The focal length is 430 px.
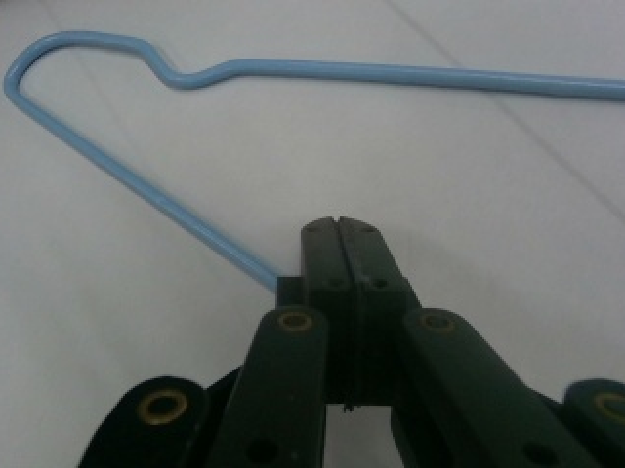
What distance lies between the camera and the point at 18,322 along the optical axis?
12.5cm

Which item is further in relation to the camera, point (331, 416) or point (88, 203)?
point (88, 203)

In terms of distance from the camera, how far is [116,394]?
0.114 m

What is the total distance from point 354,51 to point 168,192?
0.230ft

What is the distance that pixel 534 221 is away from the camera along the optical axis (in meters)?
0.108

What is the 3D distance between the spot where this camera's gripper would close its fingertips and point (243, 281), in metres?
0.025

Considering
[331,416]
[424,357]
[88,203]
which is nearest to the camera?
[424,357]

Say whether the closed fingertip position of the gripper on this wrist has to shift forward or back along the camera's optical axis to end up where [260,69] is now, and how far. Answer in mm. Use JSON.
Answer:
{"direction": "forward", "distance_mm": 18}

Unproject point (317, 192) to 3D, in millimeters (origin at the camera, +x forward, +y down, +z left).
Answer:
(119, -12, -1)

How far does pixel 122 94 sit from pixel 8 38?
5.9 cm

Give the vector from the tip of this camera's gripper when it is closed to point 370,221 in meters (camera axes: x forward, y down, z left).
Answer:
(0.002, -0.012, -0.011)

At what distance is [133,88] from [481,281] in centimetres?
12.2

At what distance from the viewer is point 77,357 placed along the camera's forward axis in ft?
0.389

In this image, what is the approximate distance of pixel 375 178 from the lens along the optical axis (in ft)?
0.384

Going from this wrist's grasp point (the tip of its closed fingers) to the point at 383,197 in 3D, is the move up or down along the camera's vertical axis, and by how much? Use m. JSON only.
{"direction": "up", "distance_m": 0.018}

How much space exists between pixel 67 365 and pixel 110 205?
0.159 ft

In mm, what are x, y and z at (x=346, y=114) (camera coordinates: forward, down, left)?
(123, -35, -10)

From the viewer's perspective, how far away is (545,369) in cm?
9.9

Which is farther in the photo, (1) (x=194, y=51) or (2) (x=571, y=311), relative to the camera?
(1) (x=194, y=51)

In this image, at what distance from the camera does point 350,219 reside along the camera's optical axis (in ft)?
0.375

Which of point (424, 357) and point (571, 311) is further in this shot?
point (571, 311)

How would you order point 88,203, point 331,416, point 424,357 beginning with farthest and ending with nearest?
point 88,203, point 331,416, point 424,357

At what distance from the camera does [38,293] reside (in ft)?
0.413

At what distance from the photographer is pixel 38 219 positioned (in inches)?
5.21

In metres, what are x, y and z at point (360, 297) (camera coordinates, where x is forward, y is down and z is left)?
(0.073, 0.011, -0.008)

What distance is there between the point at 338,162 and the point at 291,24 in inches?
1.98

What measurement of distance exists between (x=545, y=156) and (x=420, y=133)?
3.2 centimetres
